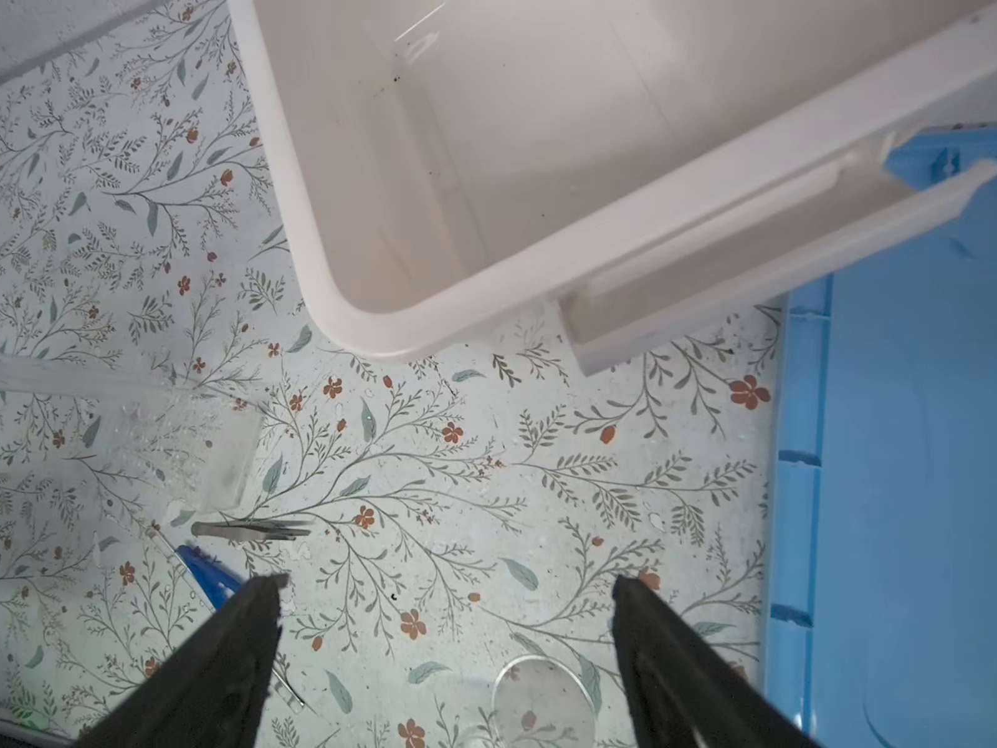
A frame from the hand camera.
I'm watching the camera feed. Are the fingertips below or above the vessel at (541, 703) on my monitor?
Above.
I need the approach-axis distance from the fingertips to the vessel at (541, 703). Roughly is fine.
Approximately 76 millimeters.
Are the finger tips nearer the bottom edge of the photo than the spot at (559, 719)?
No.
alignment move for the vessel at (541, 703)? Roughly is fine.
Right: 60 millimeters / down: 197 millimeters.
